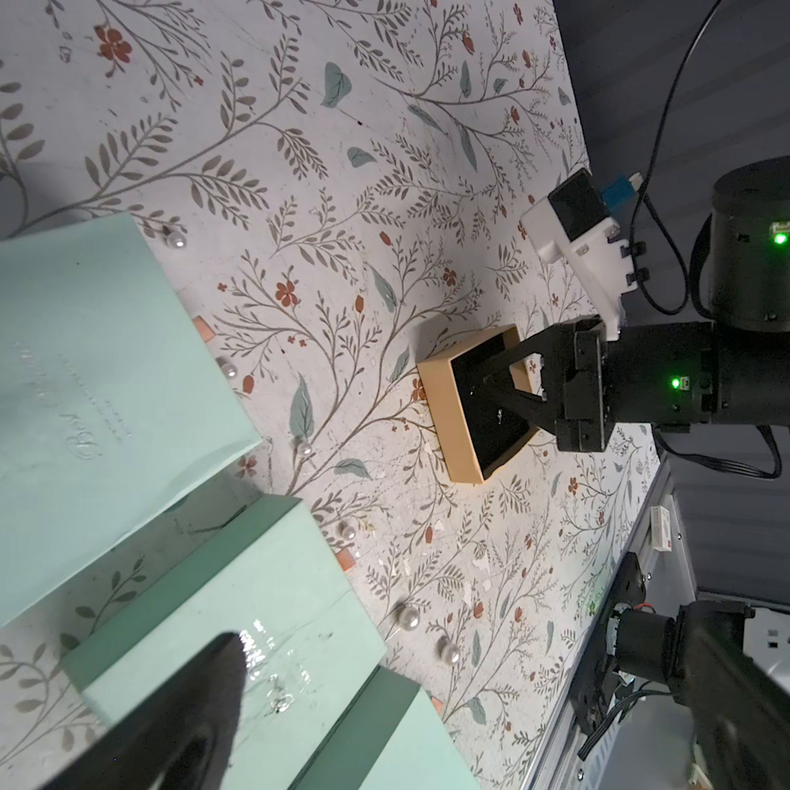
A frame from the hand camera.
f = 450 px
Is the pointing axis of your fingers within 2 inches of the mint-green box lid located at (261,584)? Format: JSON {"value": false}
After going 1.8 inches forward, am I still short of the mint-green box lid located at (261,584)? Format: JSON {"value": true}
